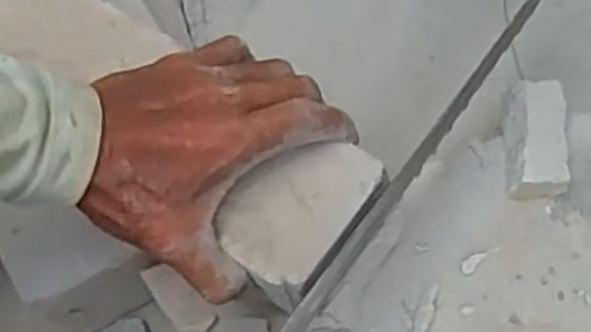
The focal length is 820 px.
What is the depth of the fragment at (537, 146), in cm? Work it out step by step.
Edge pixels: (531, 81), (538, 198)
True size: about 6.7 cm
Size in the image = sqrt((538 - 531)^2 + (198 - 81)^2) = 117 px
Distance from the camera = focal length * true size / size in the image = 820 * 6.7 / 117 = 47.0 cm
